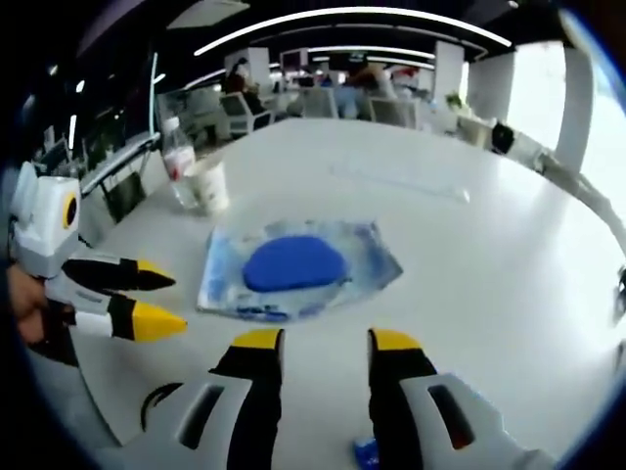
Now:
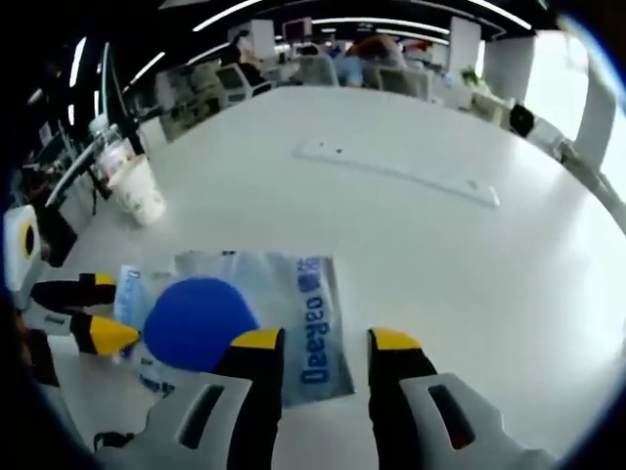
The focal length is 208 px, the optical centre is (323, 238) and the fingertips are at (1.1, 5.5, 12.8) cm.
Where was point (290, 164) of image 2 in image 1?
[319, 177]
